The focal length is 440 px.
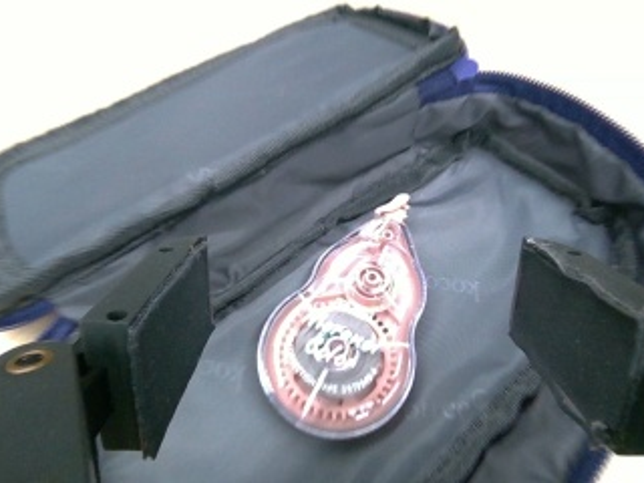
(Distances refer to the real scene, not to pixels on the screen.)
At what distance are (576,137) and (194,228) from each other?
0.494 feet

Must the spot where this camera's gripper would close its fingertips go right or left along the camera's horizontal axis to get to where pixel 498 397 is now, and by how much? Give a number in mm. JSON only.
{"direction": "right", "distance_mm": 46}

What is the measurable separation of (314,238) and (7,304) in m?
0.11

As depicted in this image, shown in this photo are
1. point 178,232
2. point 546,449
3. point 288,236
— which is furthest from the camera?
point 288,236

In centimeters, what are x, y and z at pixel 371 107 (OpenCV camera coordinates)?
(1.9, -5.2, 17.0)

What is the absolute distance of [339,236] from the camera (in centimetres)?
17.7

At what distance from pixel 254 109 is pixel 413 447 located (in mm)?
137

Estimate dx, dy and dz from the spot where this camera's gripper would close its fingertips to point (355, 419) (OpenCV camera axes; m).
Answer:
(0.000, 0.053, 0.032)

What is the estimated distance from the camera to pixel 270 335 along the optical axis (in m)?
0.16

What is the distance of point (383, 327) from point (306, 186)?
0.06 m

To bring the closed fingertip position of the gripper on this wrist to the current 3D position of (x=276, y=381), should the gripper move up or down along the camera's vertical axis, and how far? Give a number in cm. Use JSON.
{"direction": "down", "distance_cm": 4.3}

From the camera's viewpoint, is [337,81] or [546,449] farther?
[337,81]

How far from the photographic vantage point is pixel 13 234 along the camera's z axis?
0.15 m

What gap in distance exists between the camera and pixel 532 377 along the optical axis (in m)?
0.14

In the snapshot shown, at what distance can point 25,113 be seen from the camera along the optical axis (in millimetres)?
226

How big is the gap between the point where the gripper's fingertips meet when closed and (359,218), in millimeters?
71

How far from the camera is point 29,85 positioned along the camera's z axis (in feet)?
0.78

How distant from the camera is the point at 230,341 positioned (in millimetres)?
166

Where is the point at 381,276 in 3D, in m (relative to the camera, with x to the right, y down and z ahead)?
(0.023, 0.013, 0.166)

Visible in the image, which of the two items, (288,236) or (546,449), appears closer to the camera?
(546,449)

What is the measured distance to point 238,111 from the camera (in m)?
0.18

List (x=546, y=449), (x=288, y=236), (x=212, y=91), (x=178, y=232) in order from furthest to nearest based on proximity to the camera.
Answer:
(x=212, y=91), (x=288, y=236), (x=178, y=232), (x=546, y=449)

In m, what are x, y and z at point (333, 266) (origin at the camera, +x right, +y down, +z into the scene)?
(0.004, 0.010, 0.170)

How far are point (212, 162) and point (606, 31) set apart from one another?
26.4 centimetres

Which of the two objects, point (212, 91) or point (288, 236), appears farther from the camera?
point (212, 91)

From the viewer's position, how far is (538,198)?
185 millimetres
